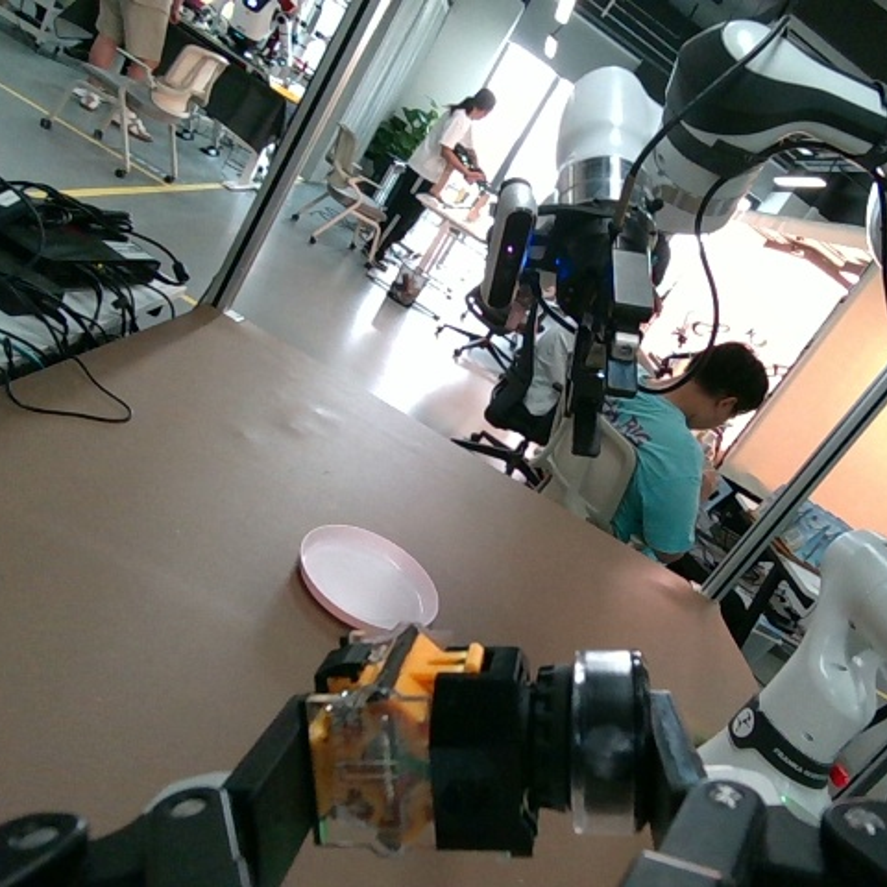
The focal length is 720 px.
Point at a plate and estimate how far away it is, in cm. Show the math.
Pixel: (368, 583)
Edges: (302, 549), (435, 615)
Size in the image = √((435 − 302)² + (615 − 549)²) = 148 px
True size ≈ 18.3 cm
Distance = focal length × true size / size in the image = 720 × 18.3 / 148 = 89.0 cm
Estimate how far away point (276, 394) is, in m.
1.196
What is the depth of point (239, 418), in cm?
105.3
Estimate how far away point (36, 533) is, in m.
0.655
